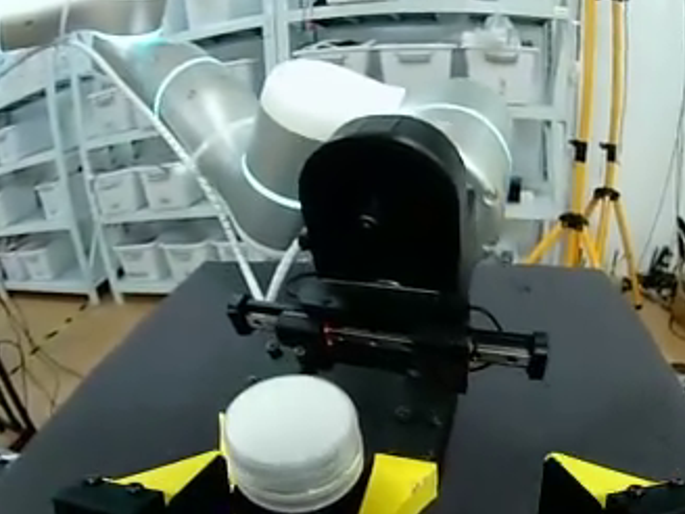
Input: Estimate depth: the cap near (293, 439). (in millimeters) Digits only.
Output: 108
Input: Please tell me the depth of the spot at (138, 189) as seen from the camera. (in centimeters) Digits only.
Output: 201.9
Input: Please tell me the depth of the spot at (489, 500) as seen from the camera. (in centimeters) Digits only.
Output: 28.0
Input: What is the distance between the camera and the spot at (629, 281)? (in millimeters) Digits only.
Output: 2030
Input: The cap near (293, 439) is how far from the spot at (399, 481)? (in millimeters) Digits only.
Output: 37
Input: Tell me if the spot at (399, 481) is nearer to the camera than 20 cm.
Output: yes
